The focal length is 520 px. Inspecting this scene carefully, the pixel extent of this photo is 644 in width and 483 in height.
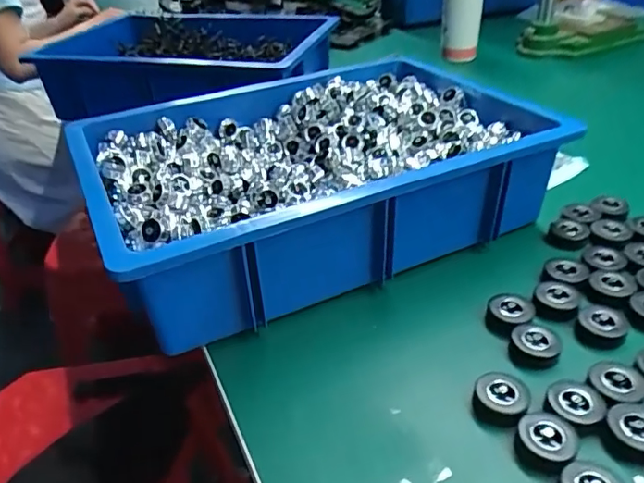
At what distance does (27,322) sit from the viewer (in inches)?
69.11

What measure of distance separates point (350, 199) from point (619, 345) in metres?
0.248

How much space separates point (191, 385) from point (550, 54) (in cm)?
112.9

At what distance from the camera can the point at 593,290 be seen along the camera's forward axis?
18.82 inches

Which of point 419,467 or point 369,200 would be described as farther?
point 369,200

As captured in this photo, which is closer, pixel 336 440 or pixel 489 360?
pixel 336 440

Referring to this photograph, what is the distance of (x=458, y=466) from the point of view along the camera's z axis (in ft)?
1.131

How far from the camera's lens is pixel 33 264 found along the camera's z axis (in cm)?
179.7

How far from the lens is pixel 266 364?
16.81 inches

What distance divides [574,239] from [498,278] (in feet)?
0.405

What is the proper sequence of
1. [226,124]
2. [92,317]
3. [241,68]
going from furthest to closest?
[92,317] → [241,68] → [226,124]

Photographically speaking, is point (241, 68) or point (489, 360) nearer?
point (489, 360)

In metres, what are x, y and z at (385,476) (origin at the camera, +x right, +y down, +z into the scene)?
(0.041, 0.154, 0.340)

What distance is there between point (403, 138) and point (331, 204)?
0.831ft

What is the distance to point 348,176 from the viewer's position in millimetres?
527

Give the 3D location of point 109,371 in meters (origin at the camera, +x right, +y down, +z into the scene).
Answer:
(-0.332, 0.203, 0.810)

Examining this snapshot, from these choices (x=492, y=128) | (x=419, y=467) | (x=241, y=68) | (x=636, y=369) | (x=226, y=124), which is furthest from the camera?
(x=241, y=68)

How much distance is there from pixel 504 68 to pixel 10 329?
1.737 metres

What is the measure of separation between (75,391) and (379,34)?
53.95 inches

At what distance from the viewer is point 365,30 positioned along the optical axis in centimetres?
159.7

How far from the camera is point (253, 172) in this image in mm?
608

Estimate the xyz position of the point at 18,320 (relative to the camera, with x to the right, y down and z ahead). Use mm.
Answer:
(-1031, 269, 1766)

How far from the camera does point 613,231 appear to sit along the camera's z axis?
1.834 feet
